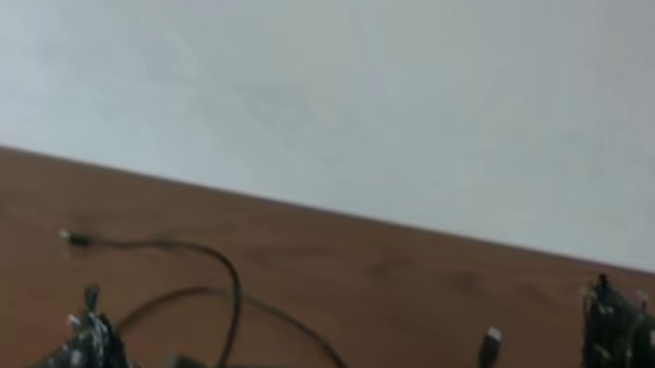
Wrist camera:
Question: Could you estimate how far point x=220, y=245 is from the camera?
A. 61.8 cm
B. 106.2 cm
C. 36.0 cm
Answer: A

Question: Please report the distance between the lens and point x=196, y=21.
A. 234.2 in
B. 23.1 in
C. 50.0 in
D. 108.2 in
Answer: B

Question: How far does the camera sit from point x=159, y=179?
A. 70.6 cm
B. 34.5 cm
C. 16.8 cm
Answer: A

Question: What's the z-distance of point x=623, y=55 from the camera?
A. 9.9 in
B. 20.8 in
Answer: B

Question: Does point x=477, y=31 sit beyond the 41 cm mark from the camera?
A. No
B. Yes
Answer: B

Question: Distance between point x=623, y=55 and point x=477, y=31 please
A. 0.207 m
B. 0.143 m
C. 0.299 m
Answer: B

